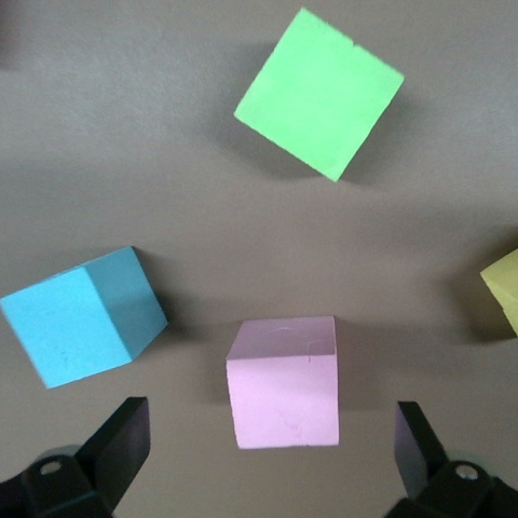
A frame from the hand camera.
- What's the grasp width for the pink block seen at column 283, row 382? Reply in plain English.
- 63 millimeters
- What is the direct line distance between the pink block seen at column 283, row 382 and the light blue block seen at column 82, row 314? Reply in plain English.
- Roughly 120 millimeters in a straight line.
